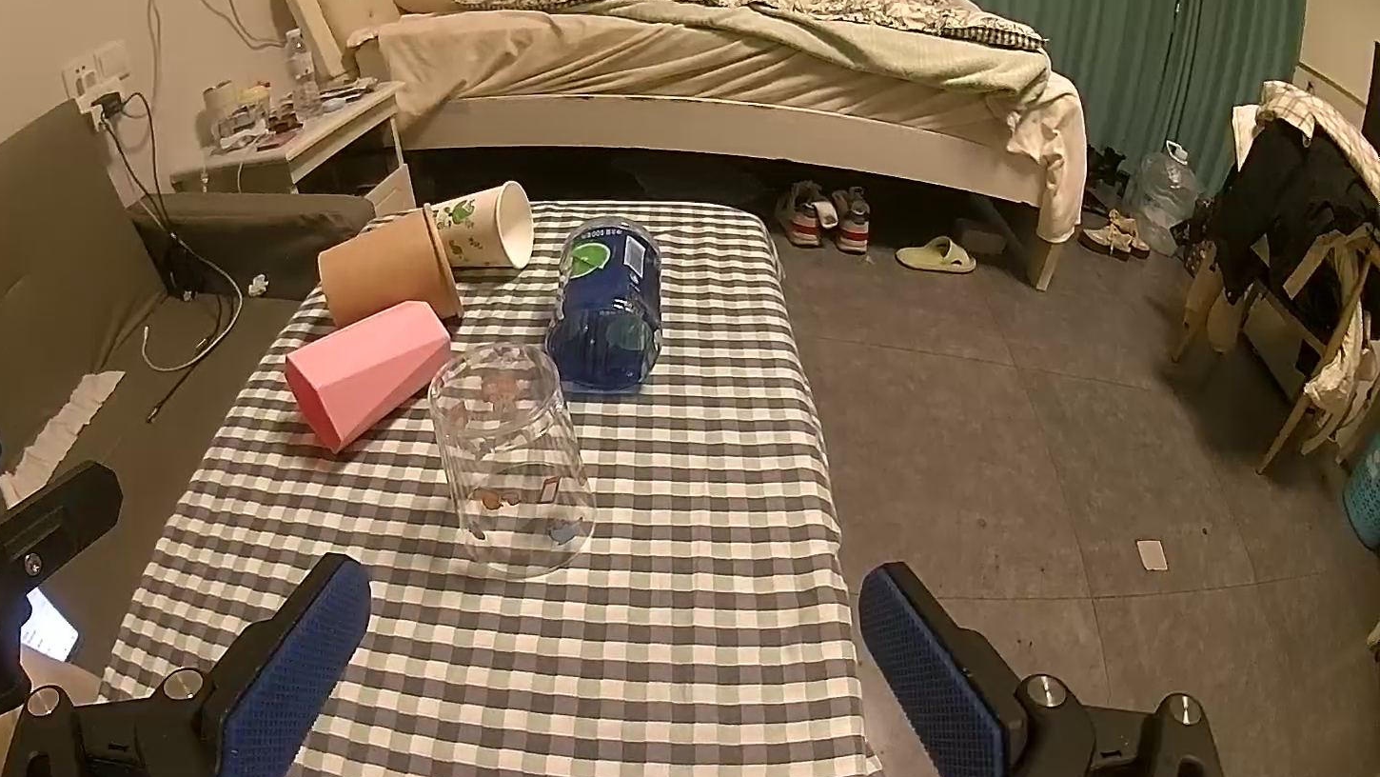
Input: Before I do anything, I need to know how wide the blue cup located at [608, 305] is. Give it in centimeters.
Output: approx. 6.3 cm
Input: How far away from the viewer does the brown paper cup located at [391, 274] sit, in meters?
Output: approx. 0.360 m
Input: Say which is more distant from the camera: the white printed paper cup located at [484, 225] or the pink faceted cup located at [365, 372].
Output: the white printed paper cup
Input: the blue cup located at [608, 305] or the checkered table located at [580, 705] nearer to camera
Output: the checkered table
